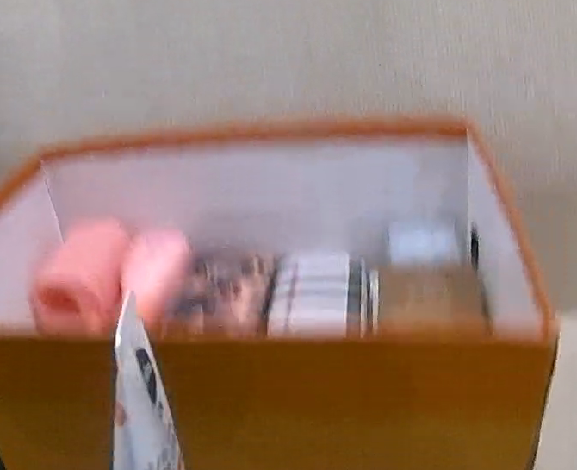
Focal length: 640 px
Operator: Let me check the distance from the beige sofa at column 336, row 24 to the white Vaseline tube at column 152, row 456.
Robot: 32.2 cm
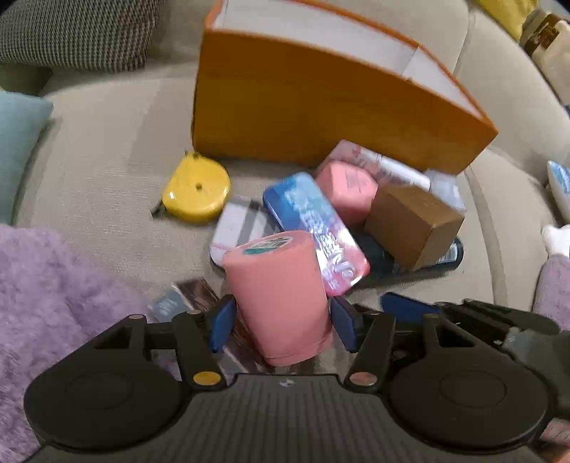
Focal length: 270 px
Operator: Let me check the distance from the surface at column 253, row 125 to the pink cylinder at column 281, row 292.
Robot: 13.5 cm
